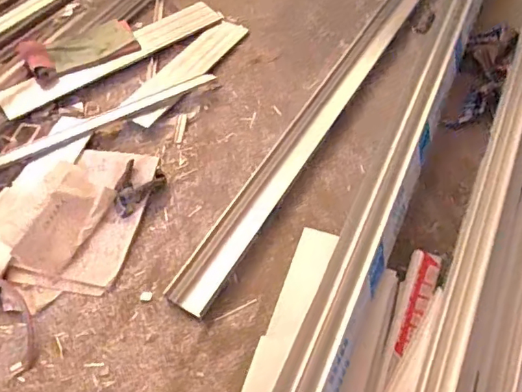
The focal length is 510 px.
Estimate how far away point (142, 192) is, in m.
0.932
